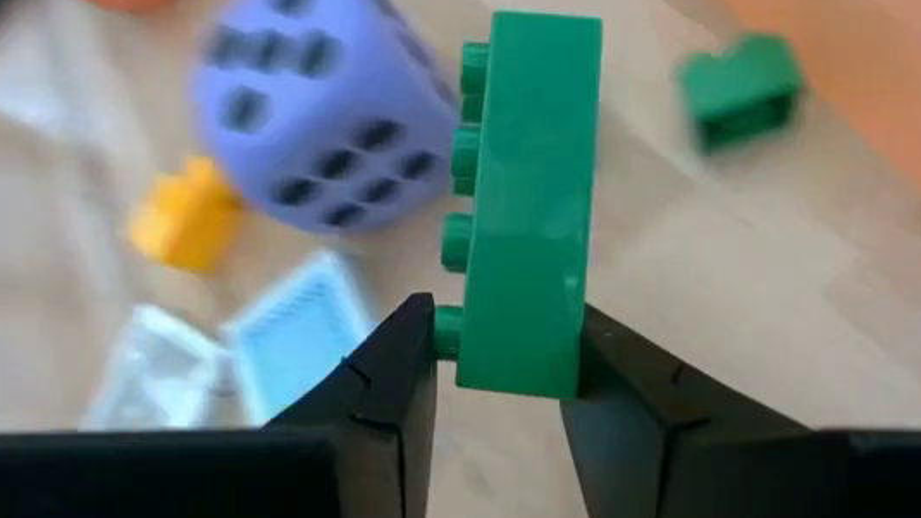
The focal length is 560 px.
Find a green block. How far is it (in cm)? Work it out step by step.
Location: (522, 157)
Edge pixels: (504, 391), (534, 14)
Apparent span = √((534 − 504)² + (391 − 14)²) = 378 px
True span ≈ 6.3 cm
Distance = focal length × true span / apparent span = 560 × 6.3 / 378 = 9.3 cm
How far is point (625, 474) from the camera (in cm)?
7.0
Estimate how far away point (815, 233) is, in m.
0.172
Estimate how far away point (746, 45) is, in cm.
16.8
